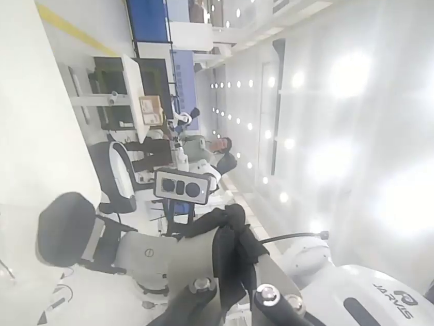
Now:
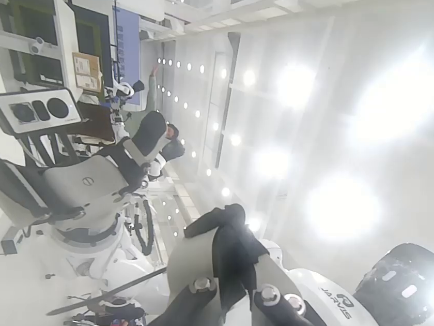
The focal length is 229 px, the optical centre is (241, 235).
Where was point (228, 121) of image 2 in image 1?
[280, 126]
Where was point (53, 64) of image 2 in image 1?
[127, 110]
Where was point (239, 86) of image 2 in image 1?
[288, 90]
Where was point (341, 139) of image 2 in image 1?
[412, 119]
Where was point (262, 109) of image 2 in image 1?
[314, 107]
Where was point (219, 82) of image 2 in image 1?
[268, 91]
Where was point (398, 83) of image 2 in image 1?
out of view
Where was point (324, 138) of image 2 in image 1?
[390, 123]
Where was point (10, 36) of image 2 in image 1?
[95, 96]
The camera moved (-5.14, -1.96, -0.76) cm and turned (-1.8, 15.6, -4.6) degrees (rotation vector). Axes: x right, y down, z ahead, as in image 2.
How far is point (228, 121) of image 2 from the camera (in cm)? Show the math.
Match in image 1: (280, 126)
Lens distortion: small
With the camera's turn undone = (280, 126) rotated by (1.8, -15.6, 4.6) degrees = (226, 120)
Parallax in x = 226 - 228 = -2 px, too small to triangulate
Estimated depth ≈ 567.1 cm
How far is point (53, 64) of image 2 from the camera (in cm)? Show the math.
Match in image 1: (127, 110)
Lens distortion: small
With the camera's turn undone = (127, 110) rotated by (1.8, -15.6, 4.6) degrees = (45, 60)
Parallax in x = 45 - 53 = -8 px, too small to triangulate
Estimated depth ≈ 181.6 cm
